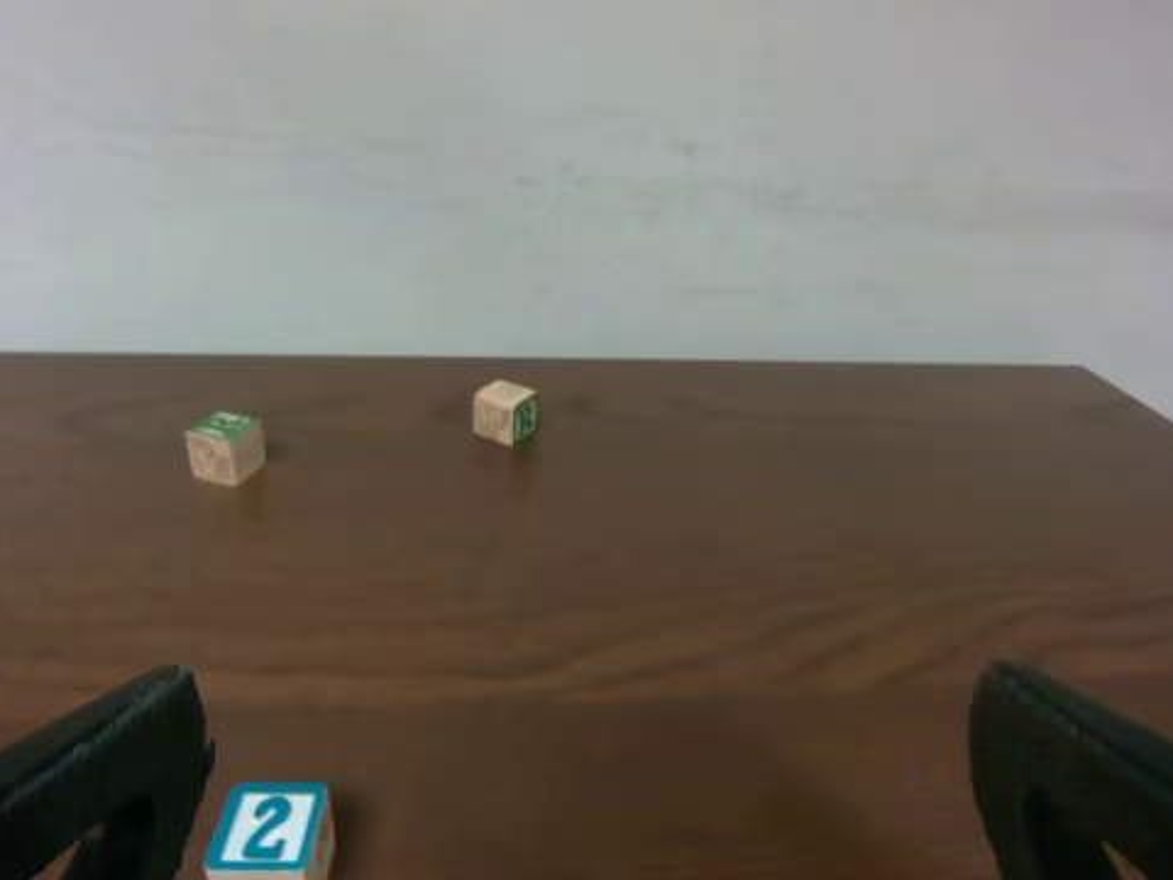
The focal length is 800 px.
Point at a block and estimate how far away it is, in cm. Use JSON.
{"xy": [226, 441], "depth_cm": 43.2}
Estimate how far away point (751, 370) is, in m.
0.64
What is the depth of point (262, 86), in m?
0.55
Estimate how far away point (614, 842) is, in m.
0.27
